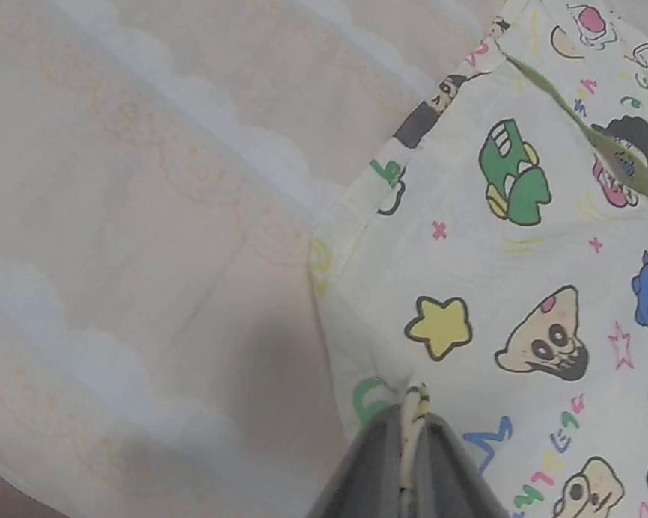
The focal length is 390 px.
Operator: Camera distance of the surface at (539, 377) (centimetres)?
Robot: approx. 12.6 cm
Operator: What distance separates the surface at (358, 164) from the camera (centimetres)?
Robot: approx. 13.4 cm
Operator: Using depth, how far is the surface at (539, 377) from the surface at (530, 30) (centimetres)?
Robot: approx. 19.8 cm
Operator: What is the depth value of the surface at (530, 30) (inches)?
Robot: approx. 7.3 in
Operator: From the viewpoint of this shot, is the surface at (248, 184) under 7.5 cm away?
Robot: no
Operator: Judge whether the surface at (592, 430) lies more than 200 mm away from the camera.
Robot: no
